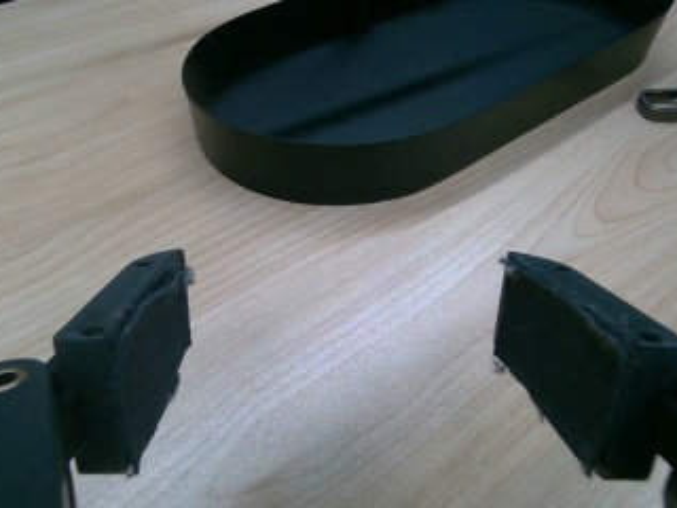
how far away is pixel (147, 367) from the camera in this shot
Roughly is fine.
~0.08 meters.
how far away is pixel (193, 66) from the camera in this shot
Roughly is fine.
~0.23 meters.
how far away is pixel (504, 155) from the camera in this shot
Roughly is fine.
~0.22 meters.
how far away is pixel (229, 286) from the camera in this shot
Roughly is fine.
~0.17 meters.
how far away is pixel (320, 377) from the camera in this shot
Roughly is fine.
~0.15 meters.
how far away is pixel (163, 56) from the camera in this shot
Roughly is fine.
~0.30 meters.
